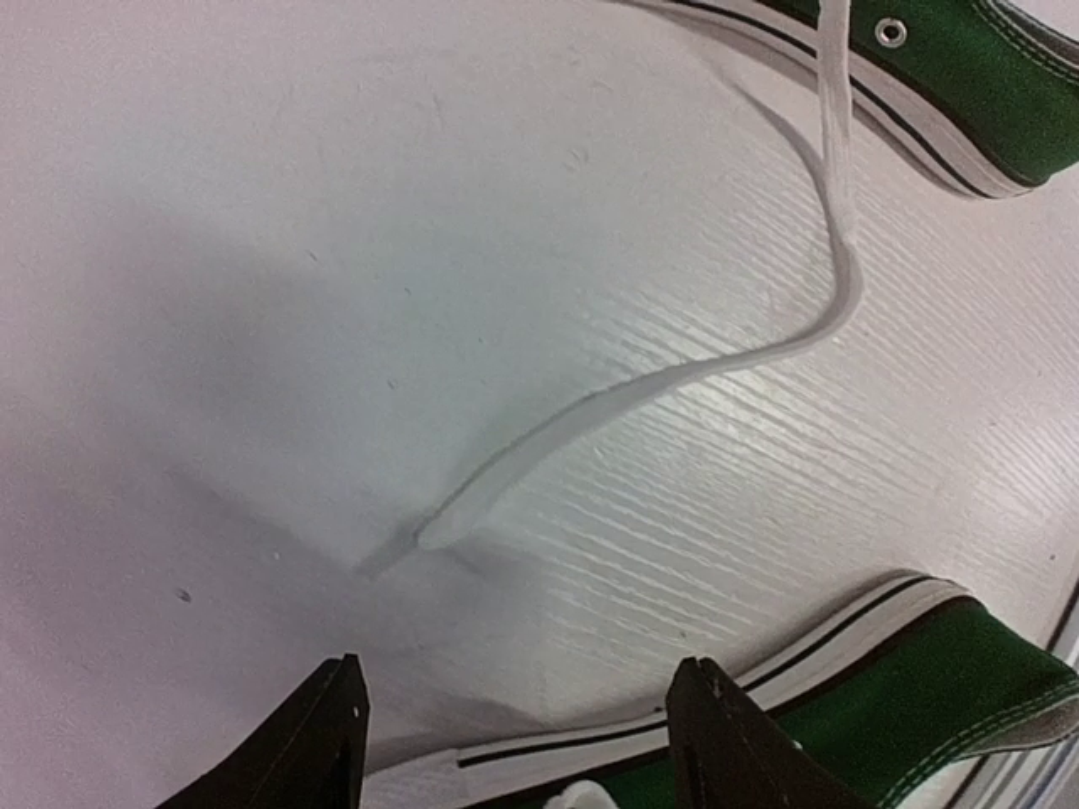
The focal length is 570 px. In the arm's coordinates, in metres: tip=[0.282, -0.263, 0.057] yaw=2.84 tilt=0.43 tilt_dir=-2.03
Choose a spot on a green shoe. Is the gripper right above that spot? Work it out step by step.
Green shoe: at (968, 80)
Going straight down, the gripper lands at: (512, 577)
Offset right in the picture ≈ 0.125 m
Offset up in the picture ≈ 0.138 m
Picture right, in the arm's axes = (cos(yaw), sin(yaw)) = (cos(2.84), sin(2.84)) = (-0.955, 0.297)
Picture up, in the arm's axes = (-sin(yaw), cos(yaw)) = (-0.297, -0.955)
Move = offset right × picture right + offset up × picture up = 0.125 × (-0.955, 0.297) + 0.138 × (-0.297, -0.955) = (-0.160, -0.095) m
Goal = tip + move = (0.282, -0.263) + (-0.160, -0.095) = (0.122, -0.358) m
Length of the move = √((-0.160)² + (-0.095)²) = 0.186 m
Lined up (within 0.02 m)? 0.186 ≥ 0.02, so no
